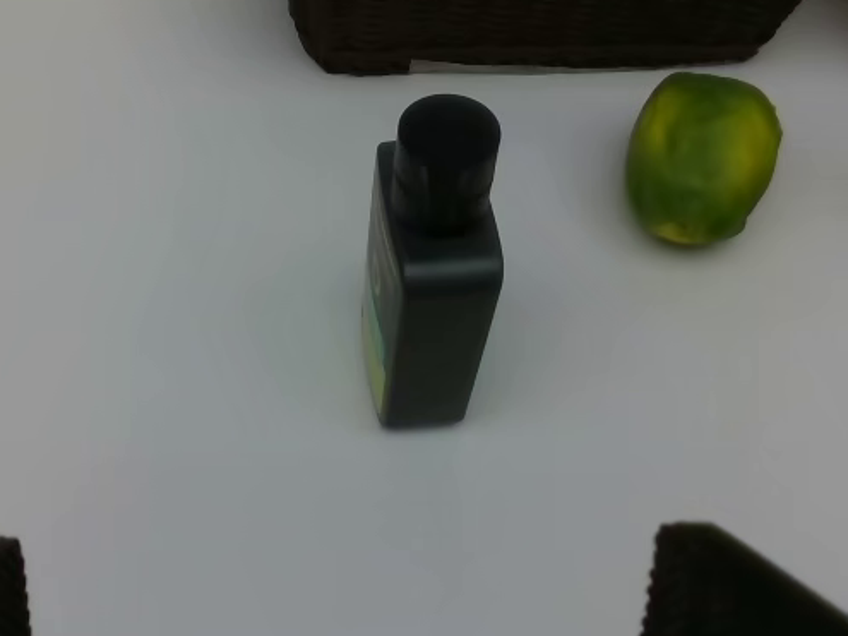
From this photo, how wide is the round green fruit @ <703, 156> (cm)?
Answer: About 5.9 centimetres.
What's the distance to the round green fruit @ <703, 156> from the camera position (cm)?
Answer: About 43.4 centimetres.
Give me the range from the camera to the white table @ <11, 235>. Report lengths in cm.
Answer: About 46.8 centimetres.
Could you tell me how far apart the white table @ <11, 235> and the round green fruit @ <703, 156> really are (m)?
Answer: About 0.300 metres.
